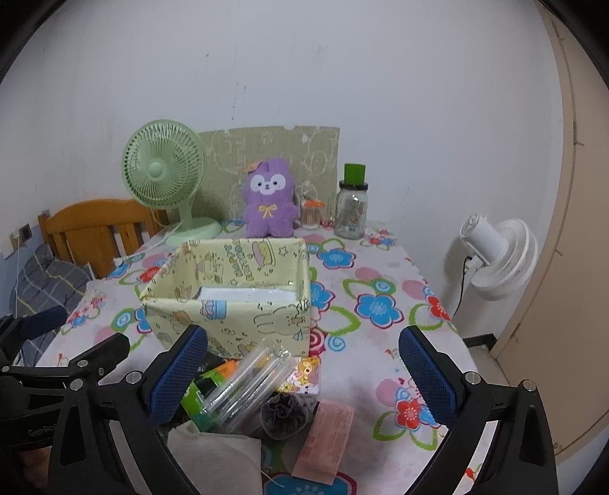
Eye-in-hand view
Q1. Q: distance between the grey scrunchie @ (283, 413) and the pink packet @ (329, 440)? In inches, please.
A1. About 2.4 in apart.

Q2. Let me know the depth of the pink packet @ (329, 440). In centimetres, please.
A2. Estimated at 17.5 cm.

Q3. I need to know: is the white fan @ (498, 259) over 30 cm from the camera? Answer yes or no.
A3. yes

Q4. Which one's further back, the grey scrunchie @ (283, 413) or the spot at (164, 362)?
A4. The grey scrunchie @ (283, 413), it's more distant.

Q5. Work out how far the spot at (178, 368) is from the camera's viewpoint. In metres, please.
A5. Looks like 0.076 m.

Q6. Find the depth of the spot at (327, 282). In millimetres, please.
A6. 424 mm, roughly.

